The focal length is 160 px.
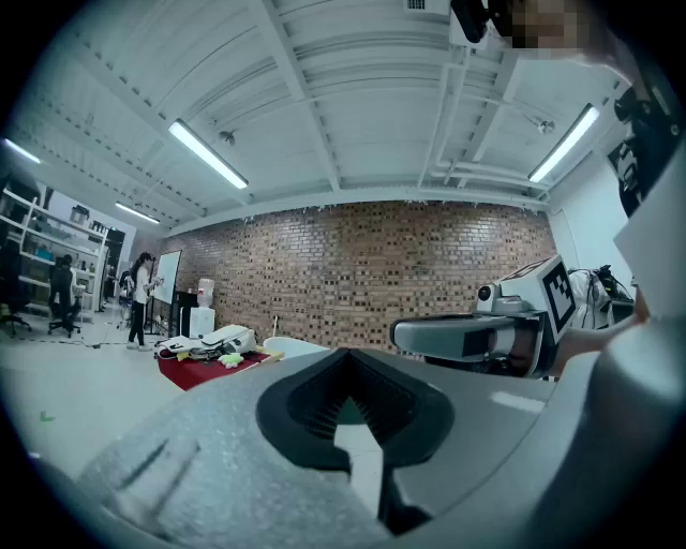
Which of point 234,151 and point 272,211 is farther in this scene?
point 272,211

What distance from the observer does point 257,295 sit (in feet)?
6.760

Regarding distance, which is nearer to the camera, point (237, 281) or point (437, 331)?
point (437, 331)

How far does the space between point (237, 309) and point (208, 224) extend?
6.544 ft

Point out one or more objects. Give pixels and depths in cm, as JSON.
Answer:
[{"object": "bag", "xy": [225, 341], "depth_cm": 75.4}]

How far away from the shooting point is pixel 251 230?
2330 millimetres

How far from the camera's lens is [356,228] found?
6.475 ft

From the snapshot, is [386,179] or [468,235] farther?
[386,179]

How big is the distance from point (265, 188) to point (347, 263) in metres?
1.927

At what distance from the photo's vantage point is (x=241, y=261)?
224.0 centimetres

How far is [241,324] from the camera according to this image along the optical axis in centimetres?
202.7

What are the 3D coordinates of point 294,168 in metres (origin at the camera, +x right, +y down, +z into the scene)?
(-0.718, -1.423, 1.997)

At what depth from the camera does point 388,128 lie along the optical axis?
1360 millimetres

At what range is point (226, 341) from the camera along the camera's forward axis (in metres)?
0.755

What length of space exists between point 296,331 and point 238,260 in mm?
1464

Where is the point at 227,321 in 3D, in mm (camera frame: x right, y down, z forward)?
(-1786, 773, 2083)

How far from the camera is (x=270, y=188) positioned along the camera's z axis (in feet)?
7.783

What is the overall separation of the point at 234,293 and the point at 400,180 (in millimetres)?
2972
